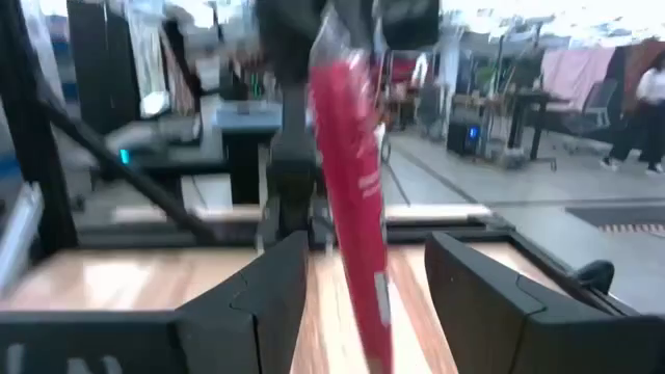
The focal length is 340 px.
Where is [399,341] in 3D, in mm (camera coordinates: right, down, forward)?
(66, 162, 355)

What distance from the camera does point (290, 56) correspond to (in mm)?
225

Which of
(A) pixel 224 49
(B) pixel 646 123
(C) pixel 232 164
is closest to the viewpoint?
(A) pixel 224 49

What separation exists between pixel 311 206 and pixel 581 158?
501.5cm

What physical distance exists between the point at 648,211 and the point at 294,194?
3.772 meters

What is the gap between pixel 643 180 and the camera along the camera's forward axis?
382.9 cm

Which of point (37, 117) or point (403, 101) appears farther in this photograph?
point (403, 101)

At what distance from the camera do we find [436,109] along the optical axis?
4.935 m

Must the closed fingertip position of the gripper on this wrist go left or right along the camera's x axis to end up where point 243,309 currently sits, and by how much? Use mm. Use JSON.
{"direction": "left", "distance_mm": 27}

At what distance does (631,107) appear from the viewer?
13.379 feet

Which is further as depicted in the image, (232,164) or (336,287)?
(232,164)

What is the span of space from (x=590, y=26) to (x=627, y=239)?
3079 mm

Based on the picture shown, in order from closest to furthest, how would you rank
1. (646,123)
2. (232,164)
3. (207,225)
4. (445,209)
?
(207,225), (445,209), (232,164), (646,123)

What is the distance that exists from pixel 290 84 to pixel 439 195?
10.257 feet

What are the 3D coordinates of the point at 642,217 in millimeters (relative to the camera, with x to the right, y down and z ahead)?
(2611, 252, 2853)

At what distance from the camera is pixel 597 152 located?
4275mm

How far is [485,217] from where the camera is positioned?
0.622m

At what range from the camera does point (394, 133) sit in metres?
5.382

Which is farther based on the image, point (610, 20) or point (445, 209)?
point (610, 20)

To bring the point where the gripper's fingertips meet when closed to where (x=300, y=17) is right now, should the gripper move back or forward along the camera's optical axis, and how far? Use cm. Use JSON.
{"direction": "forward", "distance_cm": 10.6}

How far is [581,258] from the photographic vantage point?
2227 millimetres

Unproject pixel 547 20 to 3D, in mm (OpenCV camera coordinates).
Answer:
(2701, -2165, 4297)

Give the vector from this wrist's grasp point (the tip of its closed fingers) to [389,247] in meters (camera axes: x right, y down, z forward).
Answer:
(0.073, 0.078, 0.438)

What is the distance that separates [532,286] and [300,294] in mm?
55

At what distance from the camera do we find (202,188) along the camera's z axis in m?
0.857

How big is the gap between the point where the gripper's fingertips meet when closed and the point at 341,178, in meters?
0.043

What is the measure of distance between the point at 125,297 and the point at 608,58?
17.857 ft
